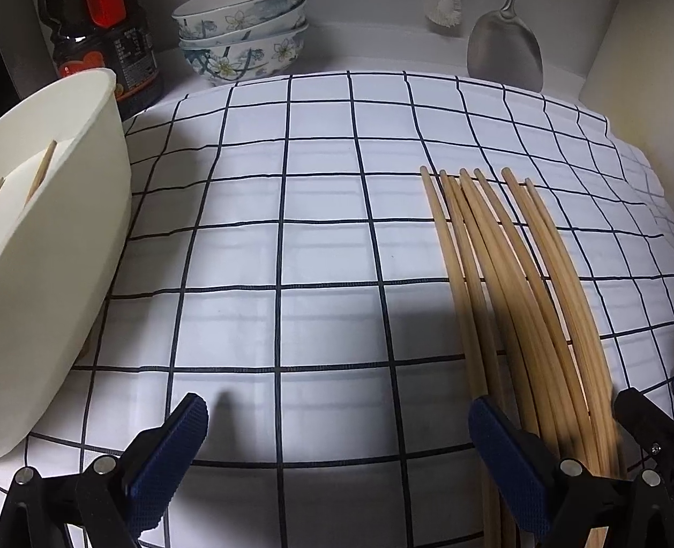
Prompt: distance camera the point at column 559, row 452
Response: 10.3 cm.

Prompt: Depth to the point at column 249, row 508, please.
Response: 9.6 cm.

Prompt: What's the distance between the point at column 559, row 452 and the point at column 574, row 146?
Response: 27.2 cm.

